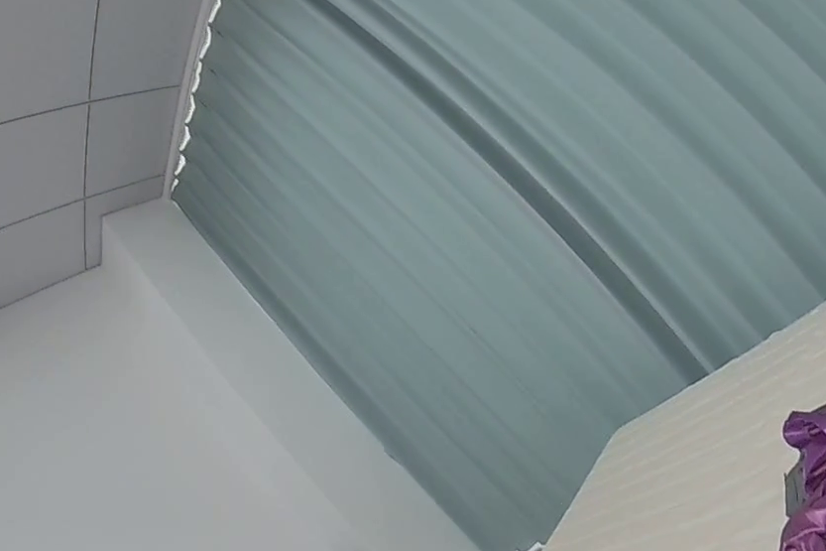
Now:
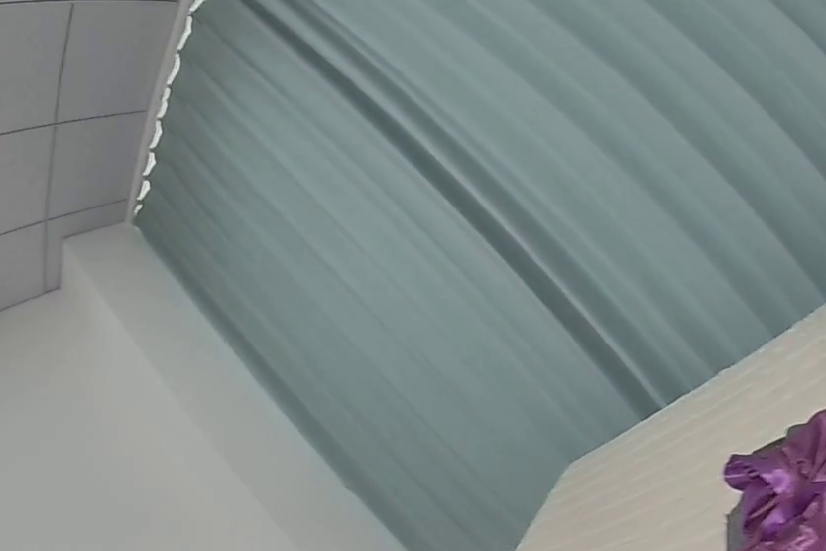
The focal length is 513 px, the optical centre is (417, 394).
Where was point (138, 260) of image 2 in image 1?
[178, 234]
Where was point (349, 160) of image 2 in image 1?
[388, 126]
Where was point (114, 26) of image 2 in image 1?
[145, 2]
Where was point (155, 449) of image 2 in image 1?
[199, 420]
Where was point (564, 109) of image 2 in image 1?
[607, 68]
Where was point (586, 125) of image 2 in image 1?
[630, 84]
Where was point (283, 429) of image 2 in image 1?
[326, 398]
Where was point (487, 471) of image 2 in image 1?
[531, 438]
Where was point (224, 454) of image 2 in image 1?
[268, 424]
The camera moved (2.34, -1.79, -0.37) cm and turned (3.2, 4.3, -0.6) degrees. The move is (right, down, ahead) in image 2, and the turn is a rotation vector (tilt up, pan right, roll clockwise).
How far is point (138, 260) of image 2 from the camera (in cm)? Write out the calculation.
Same point in image 1: (178, 234)
Lens distortion: too large to triangulate
Depth by eye ≈ 272.0 cm
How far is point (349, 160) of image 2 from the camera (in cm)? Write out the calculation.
Same point in image 1: (388, 126)
Lens distortion: too large to triangulate
Depth by eye ≈ 183.8 cm
